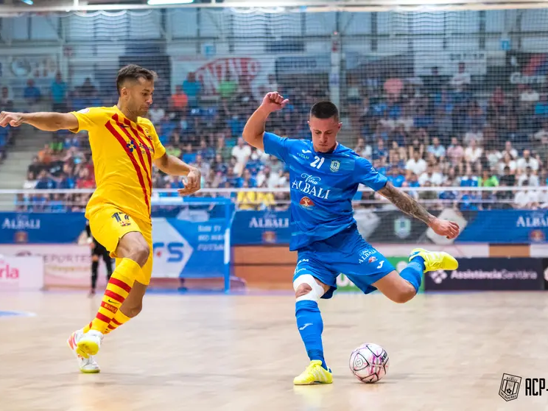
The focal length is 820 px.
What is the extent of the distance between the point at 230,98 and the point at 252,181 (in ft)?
10.4

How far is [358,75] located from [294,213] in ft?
50.5

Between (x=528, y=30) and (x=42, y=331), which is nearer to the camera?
(x=42, y=331)

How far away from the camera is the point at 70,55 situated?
76.3 ft

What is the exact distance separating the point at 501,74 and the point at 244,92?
22.5ft

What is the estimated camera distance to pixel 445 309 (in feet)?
42.6

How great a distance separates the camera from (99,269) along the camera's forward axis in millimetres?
18374

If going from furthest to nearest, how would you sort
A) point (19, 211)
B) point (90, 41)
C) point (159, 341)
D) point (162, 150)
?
point (90, 41), point (19, 211), point (159, 341), point (162, 150)

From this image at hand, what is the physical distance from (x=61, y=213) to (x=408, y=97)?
30.3 ft

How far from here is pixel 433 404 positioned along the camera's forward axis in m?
4.97

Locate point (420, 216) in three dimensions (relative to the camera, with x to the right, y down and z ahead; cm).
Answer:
(111, 9, 618)

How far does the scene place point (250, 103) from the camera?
2196cm

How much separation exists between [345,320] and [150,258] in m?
5.10

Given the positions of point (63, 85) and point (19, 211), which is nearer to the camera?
point (19, 211)

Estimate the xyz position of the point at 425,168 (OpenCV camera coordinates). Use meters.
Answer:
(3.66, -0.90, 19.68)

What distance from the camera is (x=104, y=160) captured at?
21.7ft

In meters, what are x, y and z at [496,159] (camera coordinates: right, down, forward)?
(5.38, -1.12, 19.71)

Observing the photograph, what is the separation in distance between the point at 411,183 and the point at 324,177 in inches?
515

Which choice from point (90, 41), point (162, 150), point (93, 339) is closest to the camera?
point (93, 339)

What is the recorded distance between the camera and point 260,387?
5692 mm

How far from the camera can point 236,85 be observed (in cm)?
2237

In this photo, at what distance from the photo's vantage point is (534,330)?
9.79 metres

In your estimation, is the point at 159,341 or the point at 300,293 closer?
the point at 300,293
